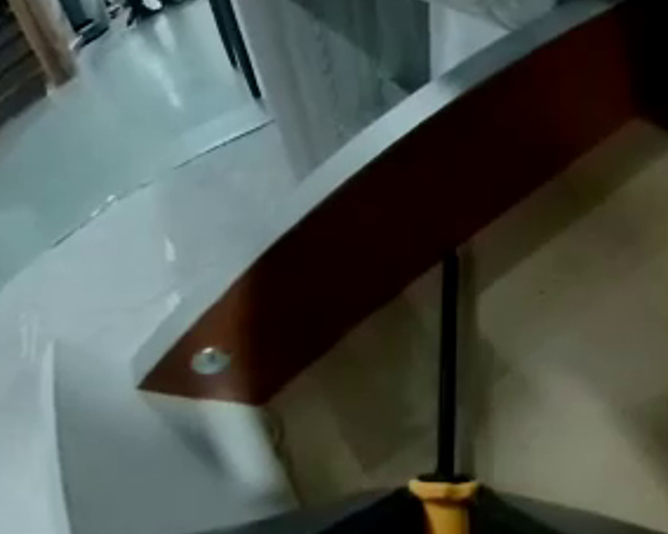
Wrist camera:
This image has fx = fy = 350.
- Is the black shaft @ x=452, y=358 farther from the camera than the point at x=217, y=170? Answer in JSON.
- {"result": false}
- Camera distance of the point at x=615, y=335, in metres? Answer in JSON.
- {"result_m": 0.082}
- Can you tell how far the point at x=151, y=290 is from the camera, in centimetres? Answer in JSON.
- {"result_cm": 91.9}
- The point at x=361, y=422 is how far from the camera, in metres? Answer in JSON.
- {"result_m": 0.120}
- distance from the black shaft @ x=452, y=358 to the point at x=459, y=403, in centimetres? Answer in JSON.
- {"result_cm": 1.5}
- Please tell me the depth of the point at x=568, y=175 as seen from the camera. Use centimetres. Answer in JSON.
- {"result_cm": 10.9}
